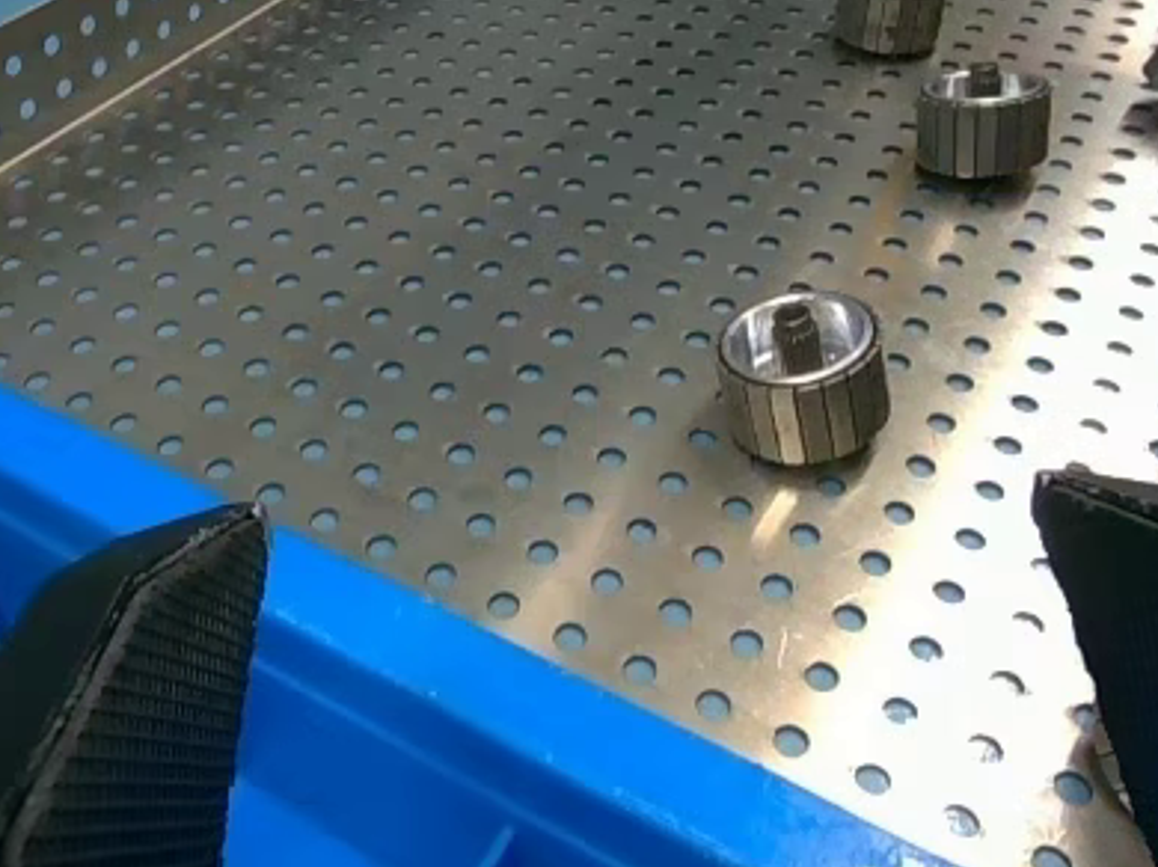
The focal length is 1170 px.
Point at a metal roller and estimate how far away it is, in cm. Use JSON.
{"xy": [797, 360], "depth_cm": 25.3}
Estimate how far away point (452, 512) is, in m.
0.245
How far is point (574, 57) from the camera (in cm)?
38.5
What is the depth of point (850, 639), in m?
0.220
